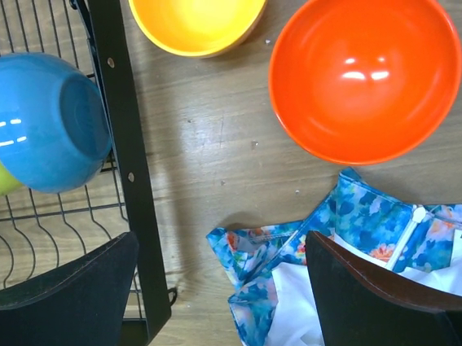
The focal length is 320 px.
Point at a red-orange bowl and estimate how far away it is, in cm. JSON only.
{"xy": [365, 73], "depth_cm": 21.7}
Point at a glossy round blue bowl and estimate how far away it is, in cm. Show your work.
Position in the image: (43, 117)
Endpoints: (28, 53), (60, 191)
Apparent span = √((60 − 28)² + (191 − 53)²) = 142 px
Real span ≈ 10.6 cm
Distance = focal length × real span ÷ apparent span = 320 × 10.6 ÷ 142 = 23.9 cm
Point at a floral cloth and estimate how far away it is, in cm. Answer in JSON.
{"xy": [369, 219], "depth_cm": 24.0}
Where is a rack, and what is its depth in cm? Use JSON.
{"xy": [27, 232], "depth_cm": 37.9}
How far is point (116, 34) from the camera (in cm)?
27.1
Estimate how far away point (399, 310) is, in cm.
6.4
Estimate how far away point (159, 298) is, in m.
0.300
